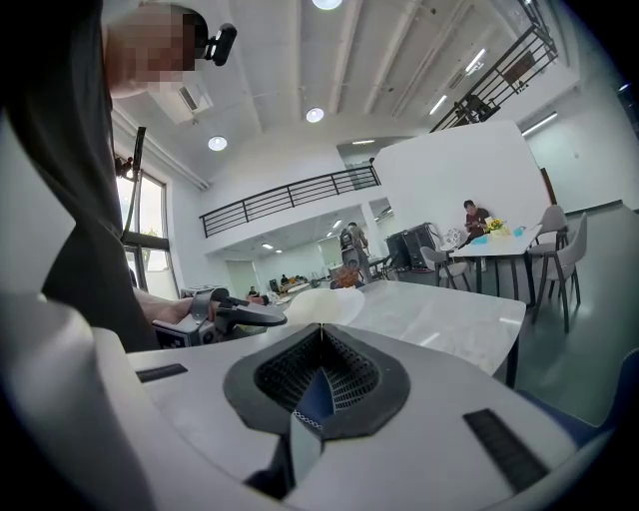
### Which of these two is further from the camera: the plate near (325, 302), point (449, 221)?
Point (449, 221) is further away.

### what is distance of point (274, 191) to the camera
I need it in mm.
Looks like 4474 millimeters.

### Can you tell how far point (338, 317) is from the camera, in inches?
About 7.7 inches from the camera.

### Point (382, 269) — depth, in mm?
That's 3298 millimeters.

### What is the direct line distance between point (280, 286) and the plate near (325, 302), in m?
Around 8.414 meters, point to point.

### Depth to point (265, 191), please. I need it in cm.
Point (265, 191) sits about 446.2 centimeters away.

